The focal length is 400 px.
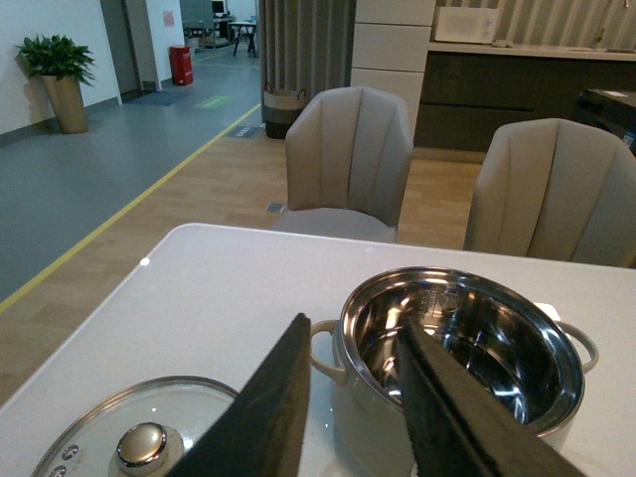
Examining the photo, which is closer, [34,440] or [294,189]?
[34,440]

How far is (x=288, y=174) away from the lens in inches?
59.38

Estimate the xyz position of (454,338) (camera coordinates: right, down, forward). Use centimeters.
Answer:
(16.8, 11.5, 48.6)

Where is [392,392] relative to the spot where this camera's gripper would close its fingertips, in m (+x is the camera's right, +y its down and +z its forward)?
(0.074, 0.144, 0.341)

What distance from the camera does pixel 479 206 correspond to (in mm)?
1123

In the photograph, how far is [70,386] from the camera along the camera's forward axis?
496mm

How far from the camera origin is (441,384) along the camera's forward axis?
0.074m

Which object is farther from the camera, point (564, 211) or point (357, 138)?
point (357, 138)

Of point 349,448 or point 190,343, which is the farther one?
point 190,343

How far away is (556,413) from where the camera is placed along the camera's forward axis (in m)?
0.328

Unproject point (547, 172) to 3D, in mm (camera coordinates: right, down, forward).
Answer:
(664, -209, 1142)

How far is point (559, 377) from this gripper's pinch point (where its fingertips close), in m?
0.357

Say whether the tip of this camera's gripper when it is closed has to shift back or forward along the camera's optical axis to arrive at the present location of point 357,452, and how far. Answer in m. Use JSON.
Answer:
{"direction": "forward", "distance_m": 0.291}

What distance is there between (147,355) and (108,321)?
0.108 metres

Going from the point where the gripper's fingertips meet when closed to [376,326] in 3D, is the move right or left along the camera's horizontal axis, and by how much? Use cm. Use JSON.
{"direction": "right", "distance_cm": 6.0}

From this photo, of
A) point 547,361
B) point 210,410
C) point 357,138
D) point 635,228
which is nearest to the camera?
point 547,361

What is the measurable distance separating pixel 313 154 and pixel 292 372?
144.2 centimetres

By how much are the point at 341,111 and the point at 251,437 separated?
1.427 metres

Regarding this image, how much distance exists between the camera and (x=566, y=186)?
1.130m

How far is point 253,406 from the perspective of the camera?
6.7 centimetres

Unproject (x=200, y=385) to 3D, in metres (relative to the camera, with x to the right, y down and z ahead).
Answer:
(-0.148, 0.178, 0.499)

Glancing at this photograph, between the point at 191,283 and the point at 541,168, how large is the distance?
3.325 feet

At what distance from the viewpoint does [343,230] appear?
4.819 feet

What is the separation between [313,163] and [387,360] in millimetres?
1117

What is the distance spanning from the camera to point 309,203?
1582 mm

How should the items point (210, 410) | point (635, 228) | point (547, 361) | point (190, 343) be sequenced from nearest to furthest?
point (547, 361)
point (210, 410)
point (190, 343)
point (635, 228)

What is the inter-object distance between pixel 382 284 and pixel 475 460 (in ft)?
1.358
